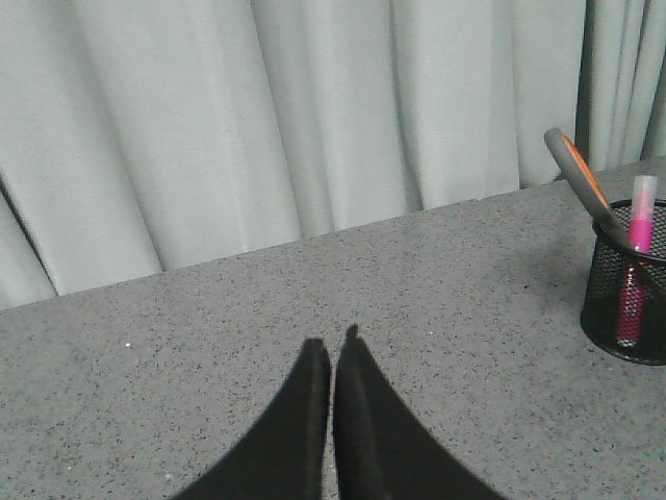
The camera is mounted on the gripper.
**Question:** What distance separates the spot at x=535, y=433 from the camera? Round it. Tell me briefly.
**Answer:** Looks like 35 cm.

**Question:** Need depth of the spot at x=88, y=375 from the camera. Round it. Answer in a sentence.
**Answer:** It's about 43 cm away.

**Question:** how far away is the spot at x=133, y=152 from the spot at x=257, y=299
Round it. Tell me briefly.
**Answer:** ~19 cm

